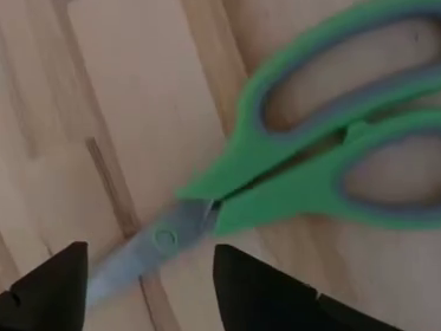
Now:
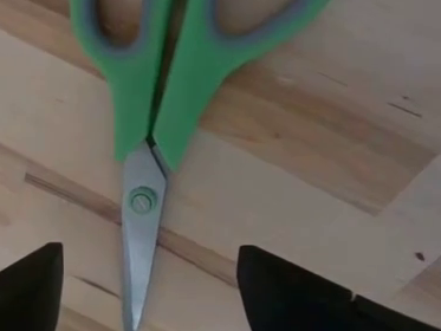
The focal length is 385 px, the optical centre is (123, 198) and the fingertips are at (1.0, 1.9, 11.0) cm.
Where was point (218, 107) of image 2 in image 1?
[281, 225]
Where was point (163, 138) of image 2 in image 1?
[227, 213]
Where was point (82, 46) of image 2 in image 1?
[241, 102]
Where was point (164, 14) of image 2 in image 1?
[316, 138]
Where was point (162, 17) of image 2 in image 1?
[313, 138]
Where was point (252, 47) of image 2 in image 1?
[343, 209]
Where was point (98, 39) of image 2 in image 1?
[257, 109]
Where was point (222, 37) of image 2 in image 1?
[337, 188]
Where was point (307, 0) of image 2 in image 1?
[407, 215]
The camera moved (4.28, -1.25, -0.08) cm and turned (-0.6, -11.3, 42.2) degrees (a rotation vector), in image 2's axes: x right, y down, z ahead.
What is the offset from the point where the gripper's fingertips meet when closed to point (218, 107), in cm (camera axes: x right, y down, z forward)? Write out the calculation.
In image 1: (281, 225)
Lens distortion: small
Corrected for the turn = (281, 225) rotated by (0.6, 11.3, -42.2) degrees = (344, 70)
Disparity in x = 344 − 218 = 126 px
Pixels from centre = 344 − 123 = 221 px
Depth = (focal length × move right − pixels from centre × move ahead) / disparity = (385 × 4.28 − 221 × (-0.08)) / 126 = (1647.8 − (-17.68)) / 126 = 1665.48 / 126 = 13.2 cm
Right of the camera = (x − centre x) × depth / focal length = (218 − 123) × 13.2 / 385 = 3.3 cm
Down from the camera = (y − centre y) × depth / focal length = (107 − 198) × 13.2 / 385 = -3.1 cm
Offset = (right, down, depth) − fingertips = (3.3, -3.1, 13.2) − (1.0, 1.9, 11.0) = (2.3, -5.0, 2.2) cm
Would the fingertips close on that exact spot? no
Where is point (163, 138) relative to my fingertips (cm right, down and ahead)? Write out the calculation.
In image 1: (227, 213)
Lens distortion: small
Corrected for the turn = (227, 213) rotated by (0.6, 11.3, -42.2) degrees = (287, 103)
Disparity in x = 287 − 163 = 124 px
Pixels from centre = 287 − 123 = 164 px
Depth = (focal length × move right − pixels from centre × move ahead) / disparity = (385 × 4.28 − 164 × (-0.08)) / 124 = (1647.8 − (-13.12)) / 124 = 1660.92 / 124 = 13.4 cm
Right of the camera = (x − centre x) × depth / focal length = (163 − 123) × 13.4 / 385 = 1.4 cm
Down from the camera = (y − centre y) × depth / focal length = (138 − 198) × 13.4 / 385 = -2.1 cm
Offset = (right, down, depth) − fingertips = (1.4, -2.1, 13.4) − (1.0, 1.9, 11.0) = (0.4, -4.0, 2.4) cm
Would the fingertips close on that exact spot? no
